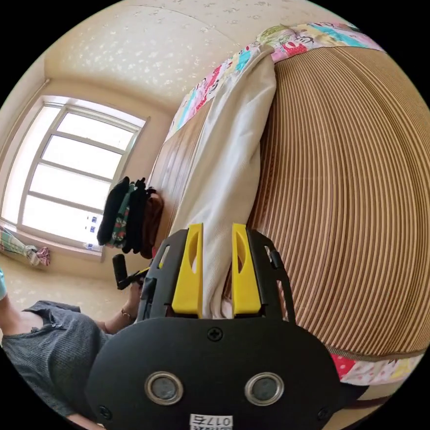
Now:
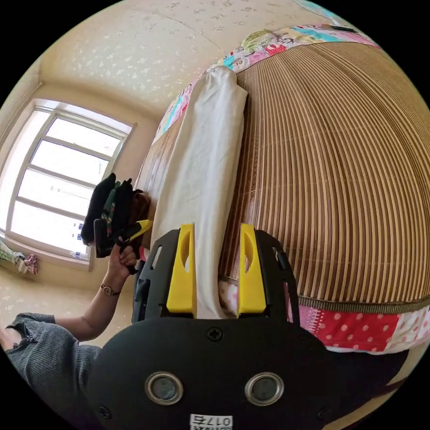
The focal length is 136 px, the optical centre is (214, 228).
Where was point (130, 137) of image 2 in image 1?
[143, 130]
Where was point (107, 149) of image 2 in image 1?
[120, 143]
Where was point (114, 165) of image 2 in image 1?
[127, 159]
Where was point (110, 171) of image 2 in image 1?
[123, 165]
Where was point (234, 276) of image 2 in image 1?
hidden
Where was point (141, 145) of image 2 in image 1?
[155, 140]
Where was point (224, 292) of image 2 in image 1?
hidden
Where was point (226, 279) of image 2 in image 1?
hidden
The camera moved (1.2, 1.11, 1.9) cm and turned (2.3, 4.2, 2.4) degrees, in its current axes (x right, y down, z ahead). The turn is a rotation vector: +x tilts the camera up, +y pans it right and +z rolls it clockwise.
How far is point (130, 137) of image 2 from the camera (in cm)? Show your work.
Same point in image 1: (143, 130)
Lens distortion: too large to triangulate
Depth ≈ 143.2 cm
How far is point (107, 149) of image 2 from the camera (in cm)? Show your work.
Same point in image 1: (120, 143)
Lens distortion: too large to triangulate
Depth ≈ 138.0 cm
